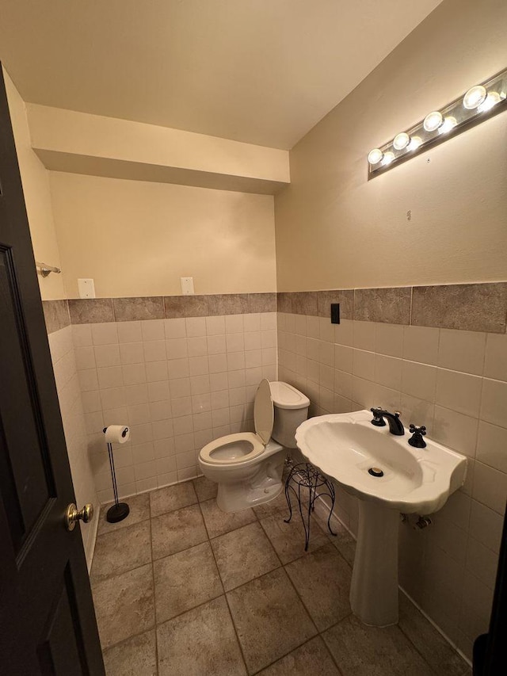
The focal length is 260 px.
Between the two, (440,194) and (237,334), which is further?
(237,334)

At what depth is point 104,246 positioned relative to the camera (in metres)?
1.69

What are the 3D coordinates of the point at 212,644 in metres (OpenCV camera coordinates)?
(-0.17, 1.26, 1.09)

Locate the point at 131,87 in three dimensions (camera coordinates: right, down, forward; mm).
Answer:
(-573, -1173, 1241)

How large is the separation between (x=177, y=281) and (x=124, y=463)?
1.35 meters

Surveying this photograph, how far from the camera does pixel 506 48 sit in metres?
0.76

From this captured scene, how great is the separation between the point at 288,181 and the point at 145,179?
96 centimetres

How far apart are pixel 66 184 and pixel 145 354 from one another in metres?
1.13

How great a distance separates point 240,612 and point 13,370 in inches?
55.6

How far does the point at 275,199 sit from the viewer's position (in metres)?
2.06

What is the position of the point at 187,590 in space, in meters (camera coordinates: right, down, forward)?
(-0.32, 1.23, 1.30)

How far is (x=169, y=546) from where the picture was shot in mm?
1529

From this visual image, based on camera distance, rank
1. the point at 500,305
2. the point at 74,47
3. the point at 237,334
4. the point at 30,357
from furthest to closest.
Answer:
the point at 237,334, the point at 74,47, the point at 500,305, the point at 30,357

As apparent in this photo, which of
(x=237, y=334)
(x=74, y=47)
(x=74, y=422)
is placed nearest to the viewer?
(x=74, y=47)

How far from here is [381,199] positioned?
1.20 meters

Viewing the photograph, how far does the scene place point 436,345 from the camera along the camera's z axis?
3.34 ft

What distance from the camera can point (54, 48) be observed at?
3.41 ft

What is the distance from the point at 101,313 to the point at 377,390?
1704mm

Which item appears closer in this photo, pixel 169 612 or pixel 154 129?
pixel 169 612

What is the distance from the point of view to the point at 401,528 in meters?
1.24

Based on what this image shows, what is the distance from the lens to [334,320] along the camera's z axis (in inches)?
59.9

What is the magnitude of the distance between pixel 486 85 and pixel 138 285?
1.84 metres

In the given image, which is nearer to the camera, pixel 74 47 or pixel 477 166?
pixel 477 166
